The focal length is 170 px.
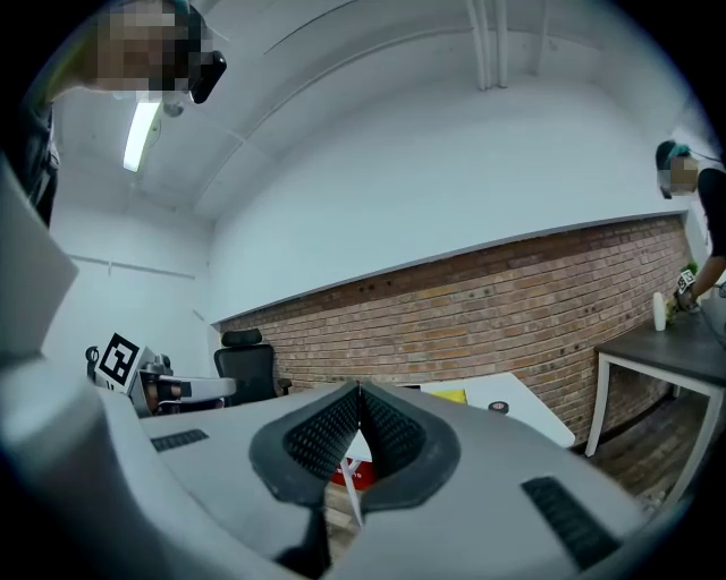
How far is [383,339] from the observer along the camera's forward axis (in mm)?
1011

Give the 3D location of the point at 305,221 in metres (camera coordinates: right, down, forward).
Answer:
(-0.443, -0.561, 1.197)

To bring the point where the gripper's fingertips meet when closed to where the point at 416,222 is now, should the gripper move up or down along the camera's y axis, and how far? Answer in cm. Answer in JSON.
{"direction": "up", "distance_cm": 44.5}

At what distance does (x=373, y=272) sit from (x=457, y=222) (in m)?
0.51

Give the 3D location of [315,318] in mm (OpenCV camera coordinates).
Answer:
(-361, 172, 1242)

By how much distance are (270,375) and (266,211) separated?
1.54m

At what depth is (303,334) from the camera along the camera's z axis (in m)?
1.28

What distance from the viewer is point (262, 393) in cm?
117.6

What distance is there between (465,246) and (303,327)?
1.21 meters

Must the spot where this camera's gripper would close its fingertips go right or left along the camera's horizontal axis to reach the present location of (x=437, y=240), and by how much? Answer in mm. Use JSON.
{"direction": "right", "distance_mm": 373}

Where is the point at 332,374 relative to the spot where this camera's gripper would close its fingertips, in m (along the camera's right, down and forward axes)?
(-0.214, 0.499, 1.026)

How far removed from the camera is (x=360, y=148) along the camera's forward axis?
1064 millimetres

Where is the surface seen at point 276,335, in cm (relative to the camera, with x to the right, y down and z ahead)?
(-78.8, 35.8, 141.6)

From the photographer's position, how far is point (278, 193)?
141.4 cm

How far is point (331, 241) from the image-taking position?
1073 mm

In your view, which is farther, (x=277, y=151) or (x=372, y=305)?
(x=277, y=151)

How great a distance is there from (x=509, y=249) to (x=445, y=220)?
1.321 feet

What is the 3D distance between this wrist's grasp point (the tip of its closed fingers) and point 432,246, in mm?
842

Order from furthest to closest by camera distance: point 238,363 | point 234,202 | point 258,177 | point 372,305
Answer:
point 234,202
point 258,177
point 238,363
point 372,305

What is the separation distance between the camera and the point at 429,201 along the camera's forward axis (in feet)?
2.73

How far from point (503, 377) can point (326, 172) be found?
1772mm

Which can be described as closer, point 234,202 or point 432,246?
point 432,246

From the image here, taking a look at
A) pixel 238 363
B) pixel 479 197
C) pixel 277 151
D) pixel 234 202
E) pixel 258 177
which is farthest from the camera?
pixel 234 202

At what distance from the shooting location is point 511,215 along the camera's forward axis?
2.134 ft

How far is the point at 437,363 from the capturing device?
86.6 cm

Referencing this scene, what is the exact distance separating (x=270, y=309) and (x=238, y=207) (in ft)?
4.94
